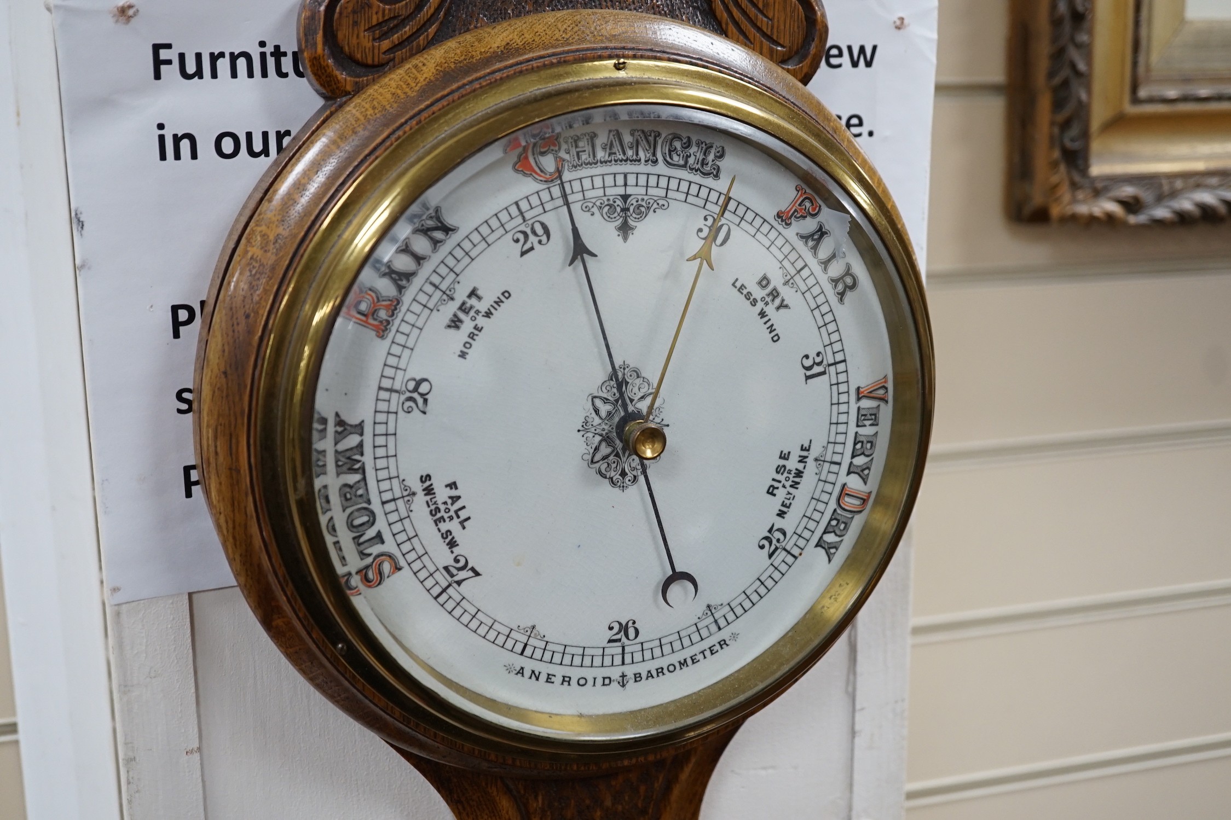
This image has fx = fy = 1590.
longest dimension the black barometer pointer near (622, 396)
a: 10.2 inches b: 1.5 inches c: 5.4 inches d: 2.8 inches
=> c
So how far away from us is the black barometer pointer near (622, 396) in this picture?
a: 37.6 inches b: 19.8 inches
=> b
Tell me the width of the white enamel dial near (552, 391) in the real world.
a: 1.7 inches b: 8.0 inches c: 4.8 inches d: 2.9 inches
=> b
